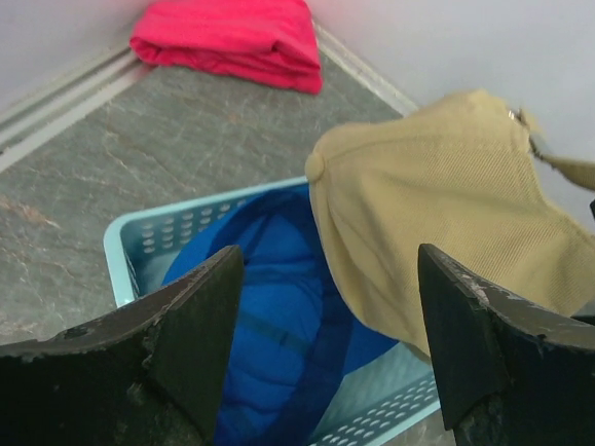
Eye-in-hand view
(1) Would a camera move just long enough to touch the bright blue hat seen at [257, 311] be too short to touch the tan hat seen at [442, 214]?
(A) no
(B) yes
Solution: A
(2) To bring the camera into contact with one of the tan hat seen at [442, 214] or the bright blue hat seen at [257, 311], which needs more travel?
(A) the tan hat
(B) the bright blue hat
Solution: B
(3) For someone standing behind the camera and facing the same way, is the tan hat seen at [442, 214] to their right or left of the bright blue hat seen at [257, 311]?
(A) left
(B) right
Solution: B
(4) To narrow the gap between the tan hat seen at [442, 214] and the bright blue hat seen at [257, 311] by nudging only the bright blue hat seen at [257, 311], which side of the bright blue hat seen at [257, 311] do you touch, right or left, in the camera's view?
(A) right
(B) left
Solution: B
(5) Would lifting the basket seen at [128, 239] straight up in the picture leave it on the left side of the image?
(A) no
(B) yes
Solution: B
